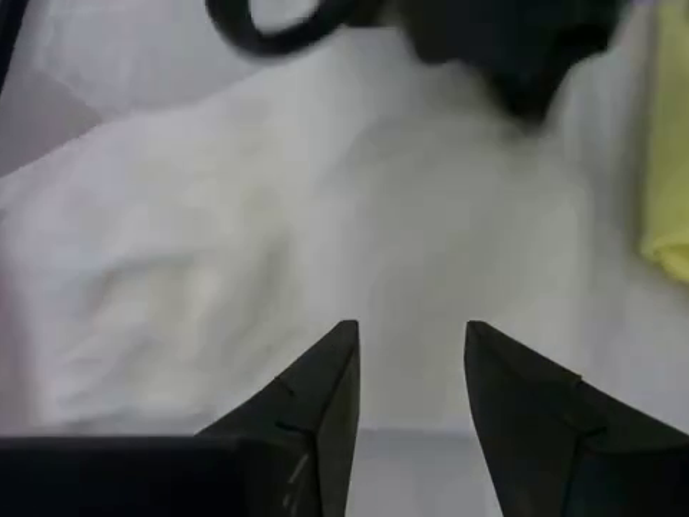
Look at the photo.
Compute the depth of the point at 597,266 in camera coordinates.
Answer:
0.234 m
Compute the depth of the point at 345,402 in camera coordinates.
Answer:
0.078 m
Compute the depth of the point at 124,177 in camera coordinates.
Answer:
0.306 m
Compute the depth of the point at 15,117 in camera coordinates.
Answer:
0.335 m
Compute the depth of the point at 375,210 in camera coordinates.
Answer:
0.271 m
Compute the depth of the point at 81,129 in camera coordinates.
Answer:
0.323 m
